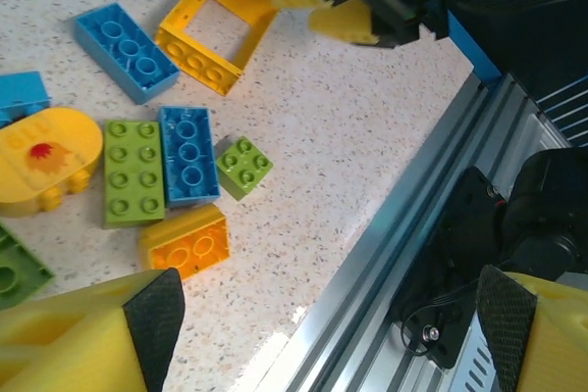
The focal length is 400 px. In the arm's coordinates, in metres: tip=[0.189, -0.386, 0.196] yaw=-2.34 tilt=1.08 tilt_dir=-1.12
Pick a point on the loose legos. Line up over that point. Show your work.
Loose legos: pixel (133, 170)
Where the gripper would land: (164, 331)
Offset right in the picture ≈ -0.040 m
Offset up in the picture ≈ 0.084 m
Picture right, in the arm's axes = (cos(yaw), sin(yaw)) = (cos(-2.34), sin(-2.34)) = (-0.696, -0.718)
Picture up, in the arm's axes = (-sin(yaw), cos(yaw)) = (0.718, -0.696)
Move = offset right · picture right + offset up · picture up = -0.040 · (-0.696, -0.718) + 0.084 · (0.718, -0.696) = (0.088, -0.030) m
Goal = tip + move = (0.189, -0.386) + (0.088, -0.030) = (0.277, -0.416) m
Length of the move = √(0.088² + (-0.030)²) = 0.093 m
Lined up already (within 0.02 m)? 0.093 ≥ 0.02, so no
